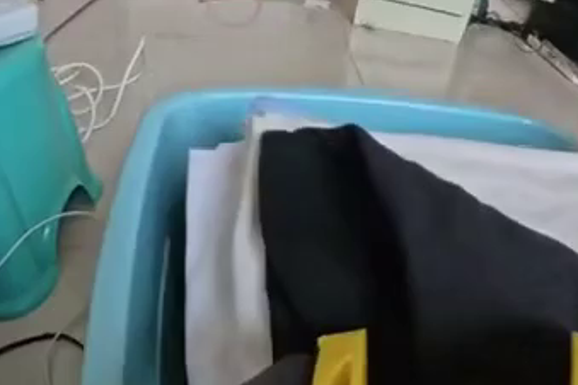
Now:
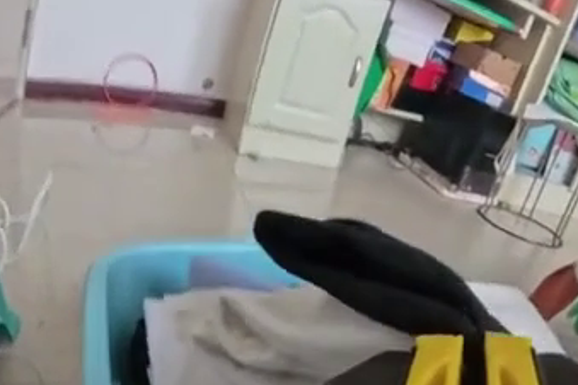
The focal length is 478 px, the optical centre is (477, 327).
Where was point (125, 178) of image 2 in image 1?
[231, 48]
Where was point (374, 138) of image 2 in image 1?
[500, 17]
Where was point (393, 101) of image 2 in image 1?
out of view
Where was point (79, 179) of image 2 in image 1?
[182, 50]
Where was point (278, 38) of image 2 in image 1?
out of view
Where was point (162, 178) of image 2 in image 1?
[271, 48]
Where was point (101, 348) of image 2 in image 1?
[134, 204]
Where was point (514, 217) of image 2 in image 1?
out of view
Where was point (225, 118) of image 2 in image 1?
out of view
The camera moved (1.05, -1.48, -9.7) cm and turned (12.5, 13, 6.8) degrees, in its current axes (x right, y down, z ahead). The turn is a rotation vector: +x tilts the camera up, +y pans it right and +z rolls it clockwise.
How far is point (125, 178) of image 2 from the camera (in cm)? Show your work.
Match in image 1: (231, 48)
Lens distortion: too large to triangulate
Estimated depth ≈ 135.2 cm
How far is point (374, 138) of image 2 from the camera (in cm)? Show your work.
Match in image 1: (500, 17)
Lens distortion: too large to triangulate
Estimated depth ≈ 254.5 cm
